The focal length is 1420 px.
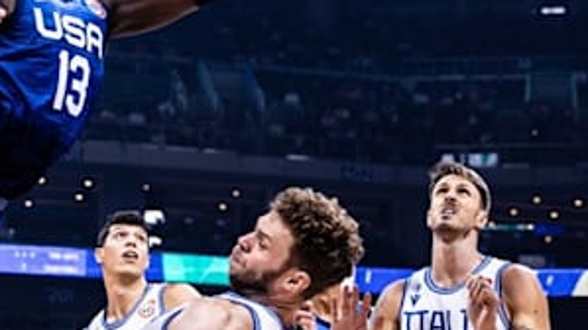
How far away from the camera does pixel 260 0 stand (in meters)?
39.7

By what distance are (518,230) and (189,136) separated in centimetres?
879

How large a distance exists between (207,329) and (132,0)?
6.30 ft

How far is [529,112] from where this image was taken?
3600 cm

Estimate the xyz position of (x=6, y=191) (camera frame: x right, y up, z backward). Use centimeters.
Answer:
(-103, -9, -505)

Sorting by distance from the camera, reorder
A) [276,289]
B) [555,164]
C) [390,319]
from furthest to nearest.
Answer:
[555,164]
[390,319]
[276,289]

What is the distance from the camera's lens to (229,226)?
35.3 m

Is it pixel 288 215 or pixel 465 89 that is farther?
pixel 465 89

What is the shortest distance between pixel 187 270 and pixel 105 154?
4.14 metres

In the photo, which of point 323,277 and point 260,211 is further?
point 260,211

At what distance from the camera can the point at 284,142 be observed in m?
33.8

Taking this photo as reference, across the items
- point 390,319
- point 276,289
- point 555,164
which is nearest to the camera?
point 276,289

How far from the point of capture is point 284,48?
37.3m

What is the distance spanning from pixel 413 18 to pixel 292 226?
117 feet

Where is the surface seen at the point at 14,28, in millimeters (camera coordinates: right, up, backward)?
(-990, 486, -5015)

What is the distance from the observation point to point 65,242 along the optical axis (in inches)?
1243

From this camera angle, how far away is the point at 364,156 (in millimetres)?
34104

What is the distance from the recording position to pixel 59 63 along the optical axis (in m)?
5.07

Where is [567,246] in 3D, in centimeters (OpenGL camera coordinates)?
(669, -201, -3546)

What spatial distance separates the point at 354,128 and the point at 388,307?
28.0m

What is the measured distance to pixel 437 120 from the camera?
3549cm

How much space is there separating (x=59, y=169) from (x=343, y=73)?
27.1ft

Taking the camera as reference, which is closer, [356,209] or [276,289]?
[276,289]
